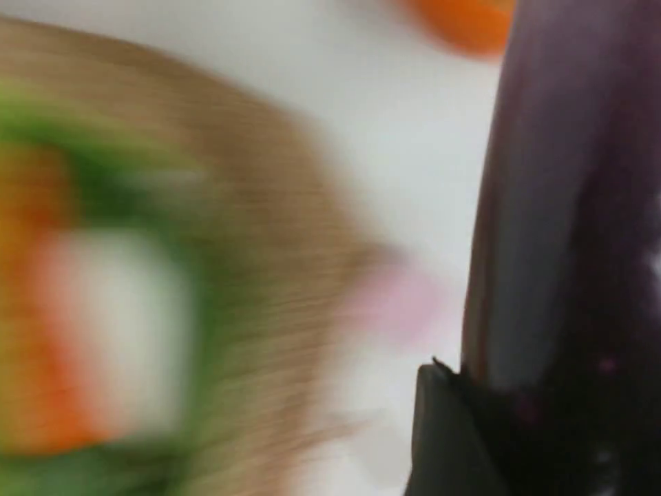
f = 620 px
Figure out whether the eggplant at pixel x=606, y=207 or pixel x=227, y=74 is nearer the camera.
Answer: the eggplant at pixel x=606, y=207
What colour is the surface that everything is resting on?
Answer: The surface is white.
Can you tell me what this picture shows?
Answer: A glossy dark purple object that looks like an eggplant is close to the camera beside a black gripper tip, with a blurry brown basket of colourful items on a pale surface behind it.
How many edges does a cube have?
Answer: A cube has 12 edges.
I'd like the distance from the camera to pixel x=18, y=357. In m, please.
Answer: 0.290 m
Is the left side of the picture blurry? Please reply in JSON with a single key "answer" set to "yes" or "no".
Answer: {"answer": "yes"}
